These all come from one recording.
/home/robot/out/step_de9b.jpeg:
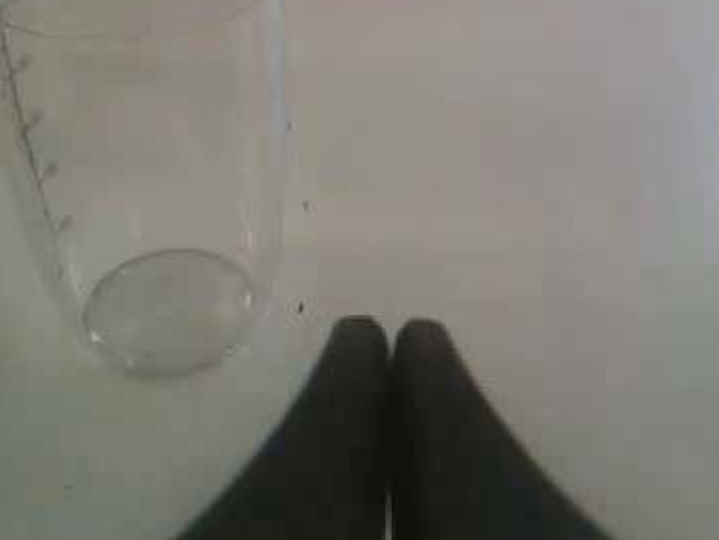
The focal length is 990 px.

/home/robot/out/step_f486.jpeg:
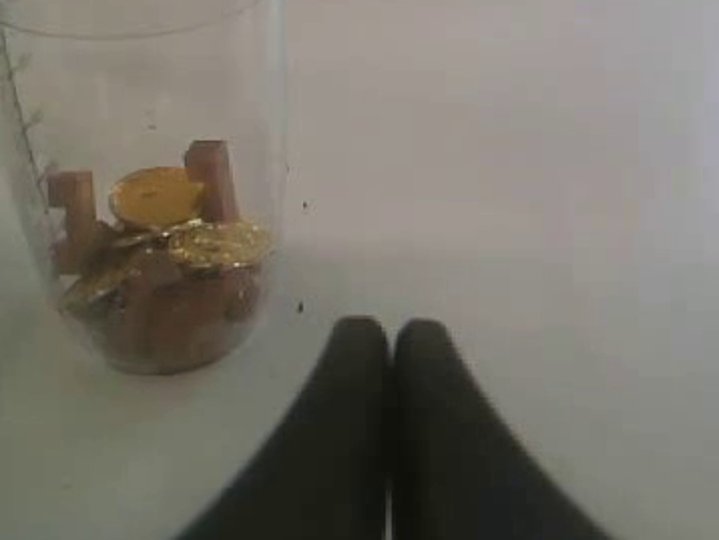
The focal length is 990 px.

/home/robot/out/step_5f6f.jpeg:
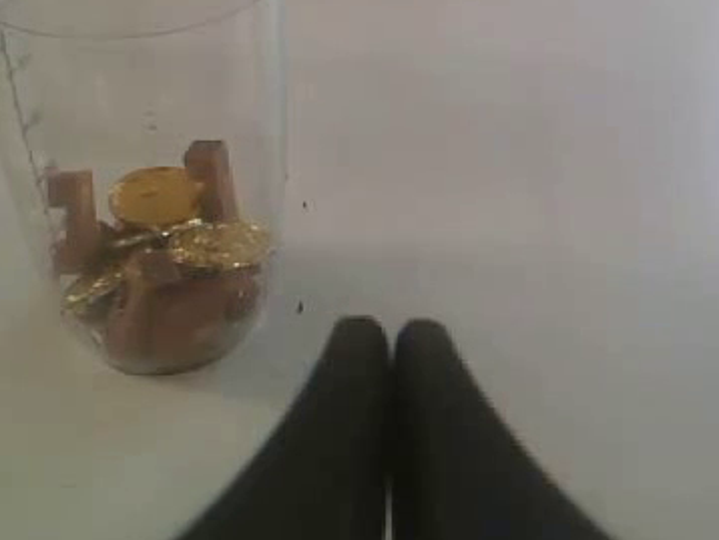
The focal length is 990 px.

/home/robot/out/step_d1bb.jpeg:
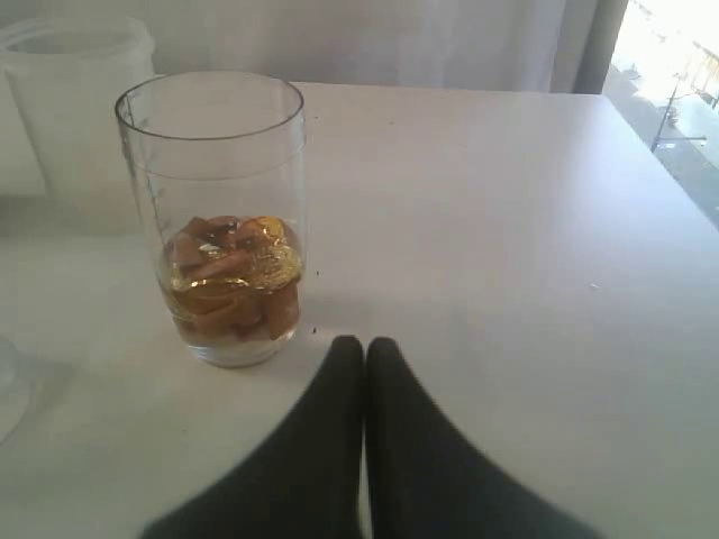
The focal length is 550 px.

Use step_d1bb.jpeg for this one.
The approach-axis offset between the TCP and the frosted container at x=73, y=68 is 276 mm.
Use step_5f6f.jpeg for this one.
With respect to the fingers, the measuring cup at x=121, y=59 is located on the left.
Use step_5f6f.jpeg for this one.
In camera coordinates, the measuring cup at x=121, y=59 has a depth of 253 mm.
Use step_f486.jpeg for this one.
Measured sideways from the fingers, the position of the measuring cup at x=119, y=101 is 68 mm left.
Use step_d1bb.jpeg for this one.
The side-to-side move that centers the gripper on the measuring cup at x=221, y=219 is 65 mm left.
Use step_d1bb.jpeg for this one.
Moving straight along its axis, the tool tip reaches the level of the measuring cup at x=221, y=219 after 152 mm.
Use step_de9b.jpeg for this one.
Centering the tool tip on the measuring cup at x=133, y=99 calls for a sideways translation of 65 mm left.
